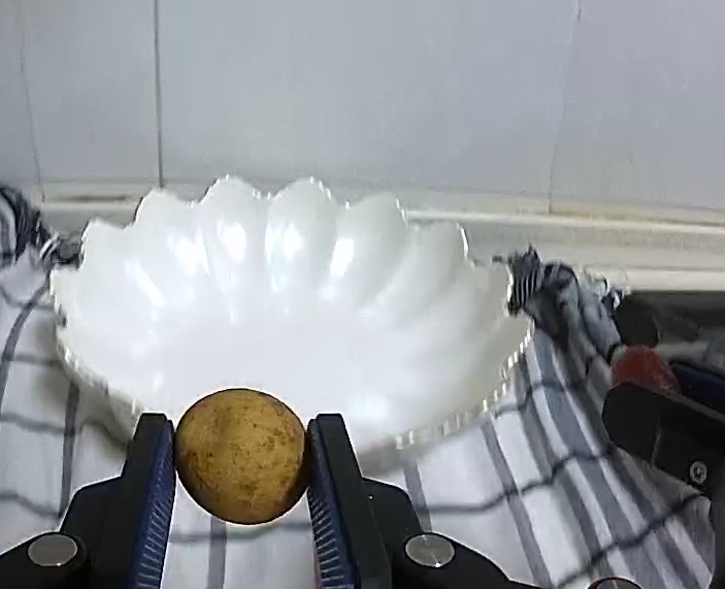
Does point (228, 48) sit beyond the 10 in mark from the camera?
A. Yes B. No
A
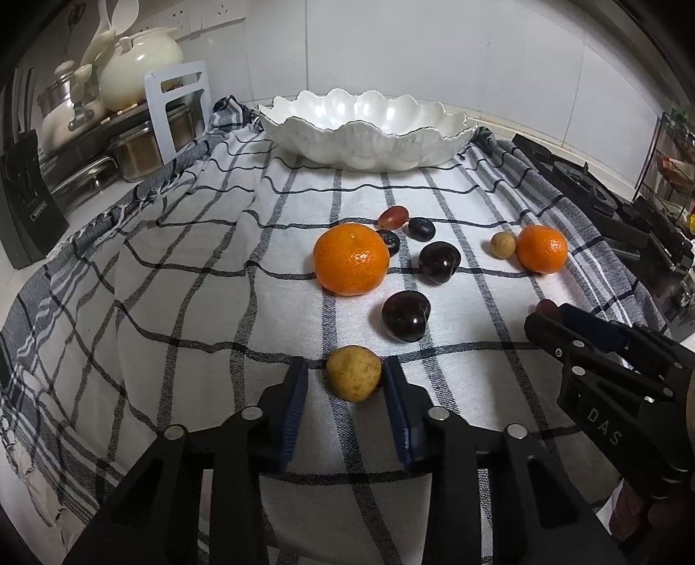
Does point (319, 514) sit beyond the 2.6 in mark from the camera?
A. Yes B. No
A
